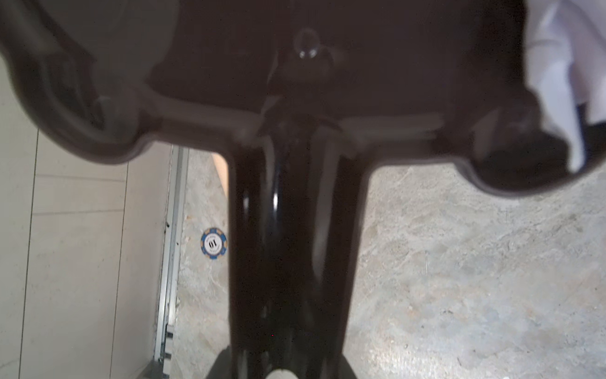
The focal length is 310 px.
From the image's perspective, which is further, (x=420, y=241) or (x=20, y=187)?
(x=420, y=241)

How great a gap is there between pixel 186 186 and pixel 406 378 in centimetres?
36.4

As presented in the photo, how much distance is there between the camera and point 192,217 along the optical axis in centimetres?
42.9

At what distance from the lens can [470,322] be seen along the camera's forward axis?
365 mm

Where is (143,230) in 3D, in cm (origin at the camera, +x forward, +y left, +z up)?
(44.6, 24.1, -5.7)

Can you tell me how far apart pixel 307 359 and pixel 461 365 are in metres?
0.371

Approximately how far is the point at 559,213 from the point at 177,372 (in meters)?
0.507

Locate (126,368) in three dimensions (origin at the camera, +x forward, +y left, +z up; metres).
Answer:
(0.438, 0.263, -0.246)

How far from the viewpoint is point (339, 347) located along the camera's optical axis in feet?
0.241

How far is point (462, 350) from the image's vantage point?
36.6 centimetres

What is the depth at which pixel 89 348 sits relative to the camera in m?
0.372

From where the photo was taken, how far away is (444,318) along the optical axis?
0.370 m

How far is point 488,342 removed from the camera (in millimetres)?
361

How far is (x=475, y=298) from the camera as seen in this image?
0.364m

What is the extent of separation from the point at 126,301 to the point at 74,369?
9.3 cm

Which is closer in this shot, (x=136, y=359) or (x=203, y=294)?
(x=203, y=294)

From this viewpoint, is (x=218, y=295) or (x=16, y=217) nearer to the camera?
(x=16, y=217)
